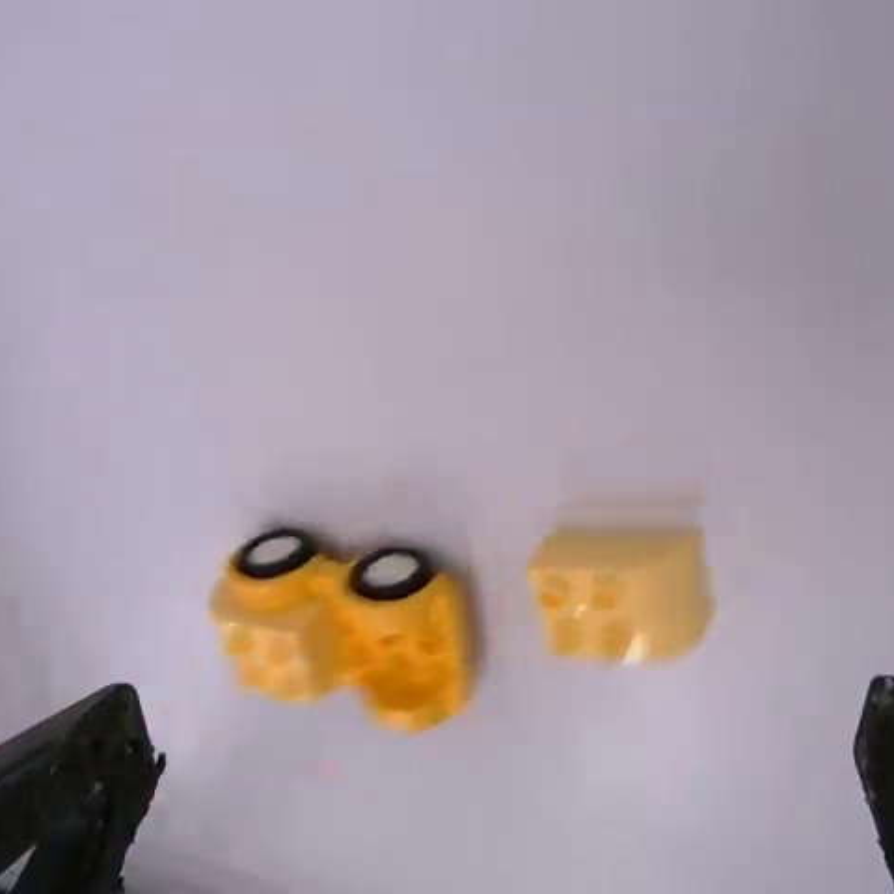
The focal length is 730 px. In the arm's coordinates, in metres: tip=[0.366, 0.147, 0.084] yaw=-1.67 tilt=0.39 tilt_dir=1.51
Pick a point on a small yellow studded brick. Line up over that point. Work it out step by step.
Small yellow studded brick: pixel (623, 595)
Spot straight below the gripper: (677, 399)
Offset right in the image ≈ -0.006 m
Offset up in the image ≈ -0.052 m
Image right, in the arm's axes = (cos(yaw), sin(yaw)) = (cos(-1.67), sin(-1.67)) = (-0.099, -0.995)
Image up, in the arm's axes = (-sin(yaw), cos(yaw)) = (0.995, -0.099)
Move = offset right × image right + offset up × image up = -0.006 × (-0.099, -0.995) + (-0.052) × (0.995, -0.099) = (-0.051, 0.011) m
Goal = tip + move = (0.366, 0.147) + (-0.051, 0.011) = (0.315, 0.158) m
Length of the move = √((-0.051)² + 0.011²) = 0.052 m
Already lined up (within 0.02 m)? 0.052 ≥ 0.02, so no
